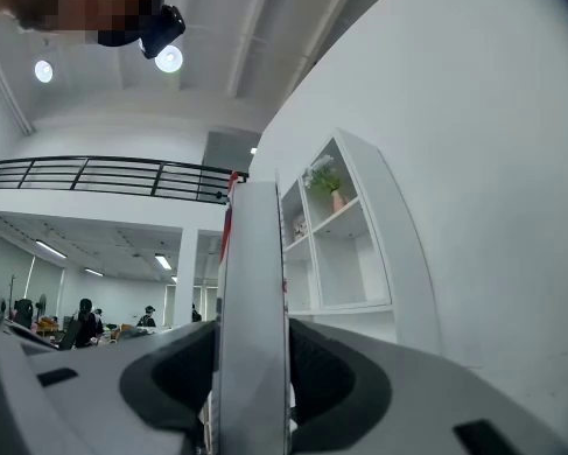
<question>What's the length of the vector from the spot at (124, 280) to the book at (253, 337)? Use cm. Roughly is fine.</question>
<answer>756 centimeters</answer>
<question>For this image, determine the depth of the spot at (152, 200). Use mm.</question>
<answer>2047 millimeters</answer>
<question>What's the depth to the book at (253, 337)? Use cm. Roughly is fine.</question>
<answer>9 centimeters</answer>
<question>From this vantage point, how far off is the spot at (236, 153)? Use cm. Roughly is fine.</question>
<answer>411 centimeters</answer>
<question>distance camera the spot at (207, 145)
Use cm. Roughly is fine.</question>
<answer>346 centimeters</answer>
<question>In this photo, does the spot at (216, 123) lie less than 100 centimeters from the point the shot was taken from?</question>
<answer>No</answer>
